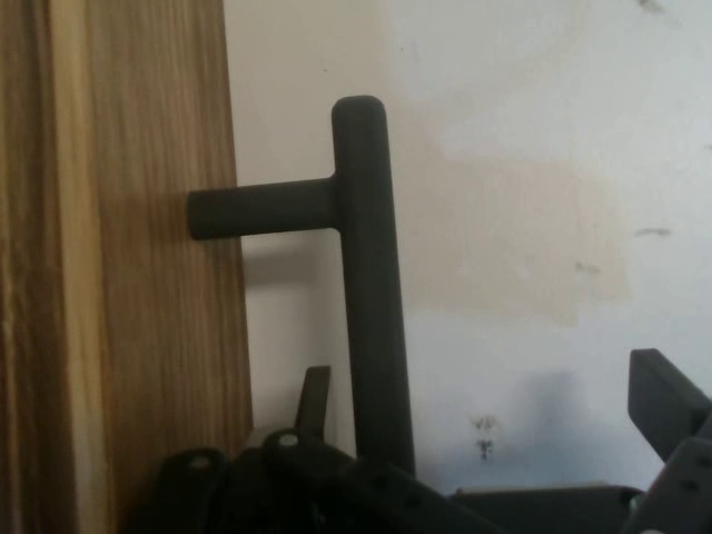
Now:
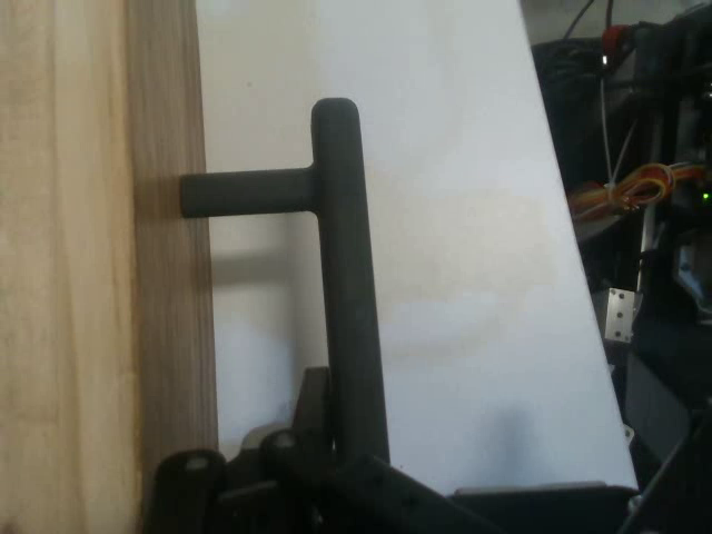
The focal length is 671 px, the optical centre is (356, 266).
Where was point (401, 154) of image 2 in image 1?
out of view
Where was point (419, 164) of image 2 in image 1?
out of view
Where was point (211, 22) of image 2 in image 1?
out of view
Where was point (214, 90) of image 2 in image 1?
out of view
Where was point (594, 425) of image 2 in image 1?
out of view
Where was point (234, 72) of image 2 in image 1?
out of view
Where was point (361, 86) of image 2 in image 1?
out of view
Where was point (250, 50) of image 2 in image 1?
out of view
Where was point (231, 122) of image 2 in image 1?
out of view
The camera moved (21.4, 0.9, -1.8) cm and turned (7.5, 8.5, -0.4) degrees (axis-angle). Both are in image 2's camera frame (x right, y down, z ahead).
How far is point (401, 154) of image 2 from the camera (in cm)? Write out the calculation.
Match in image 1: out of view, so can't triangulate
Depth by eye ≈ 28.4 cm
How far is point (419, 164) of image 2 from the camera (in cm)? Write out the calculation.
Match in image 1: out of view, so can't triangulate
Depth by eye ≈ 28.4 cm
